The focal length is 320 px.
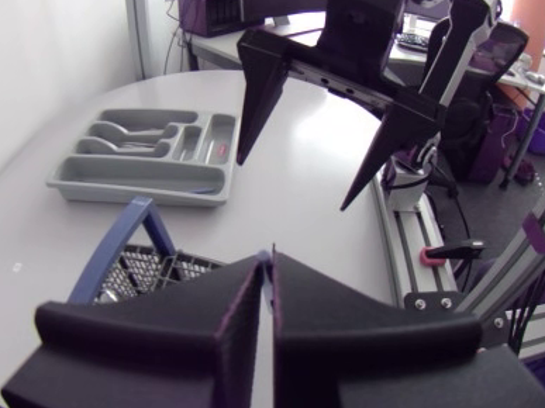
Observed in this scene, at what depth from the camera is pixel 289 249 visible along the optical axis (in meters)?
0.486

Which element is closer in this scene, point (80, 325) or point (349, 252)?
point (80, 325)

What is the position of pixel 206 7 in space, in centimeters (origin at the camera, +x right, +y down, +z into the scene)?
(-28.8, -83.7, 116.4)

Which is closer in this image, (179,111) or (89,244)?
(89,244)

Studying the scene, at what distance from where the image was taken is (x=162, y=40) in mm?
1458

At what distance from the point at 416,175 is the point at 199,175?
377mm

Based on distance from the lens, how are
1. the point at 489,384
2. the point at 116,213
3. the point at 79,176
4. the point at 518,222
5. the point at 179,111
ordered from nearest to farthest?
the point at 489,384
the point at 116,213
the point at 79,176
the point at 179,111
the point at 518,222

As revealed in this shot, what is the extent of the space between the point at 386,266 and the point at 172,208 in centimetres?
36.8

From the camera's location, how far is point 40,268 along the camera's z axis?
0.428m

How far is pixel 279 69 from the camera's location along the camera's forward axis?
0.204 meters

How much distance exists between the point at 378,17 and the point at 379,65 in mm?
43

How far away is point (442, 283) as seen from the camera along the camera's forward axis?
0.393 m

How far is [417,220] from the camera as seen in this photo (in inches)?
19.30

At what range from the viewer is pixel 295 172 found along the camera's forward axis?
0.619 m

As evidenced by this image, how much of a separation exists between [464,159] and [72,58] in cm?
193.8

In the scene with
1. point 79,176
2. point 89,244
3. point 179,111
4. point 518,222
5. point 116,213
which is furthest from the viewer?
point 518,222

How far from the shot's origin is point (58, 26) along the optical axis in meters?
0.713

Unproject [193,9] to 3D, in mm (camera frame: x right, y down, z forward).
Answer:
(-358, -865, 1206)

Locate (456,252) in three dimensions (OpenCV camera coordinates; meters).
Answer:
(0.265, 0.075, 0.404)

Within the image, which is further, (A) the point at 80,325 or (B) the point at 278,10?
(B) the point at 278,10

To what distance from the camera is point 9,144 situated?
0.628 m

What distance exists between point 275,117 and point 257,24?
0.938 metres

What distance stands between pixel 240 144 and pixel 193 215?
13.74 inches
